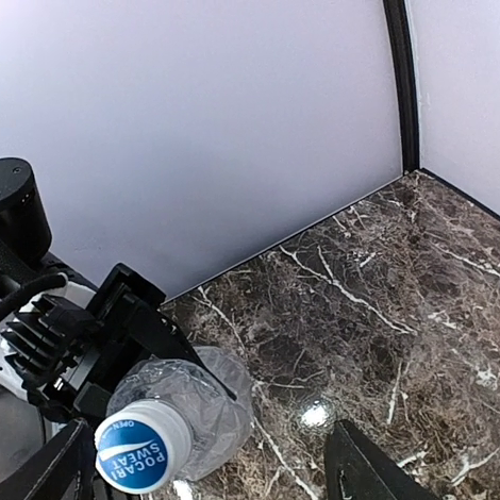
Query: Robot: what's my move to the blue label in my own frame, on all axes?
Result: Left by 2.6 centimeters, down by 1.3 centimeters, forward by 0.5 centimeters.
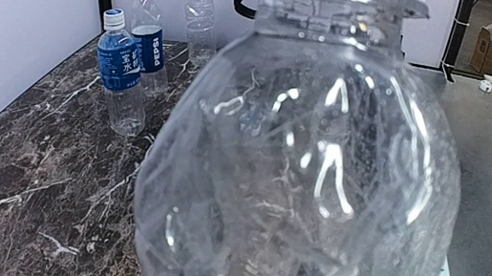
Query: Robot: what's my move to the cap at (113, 16) in my own frame, on all axes?
Result: Left by 19.1 centimeters, up by 2.3 centimeters, forward by 37.3 centimeters.
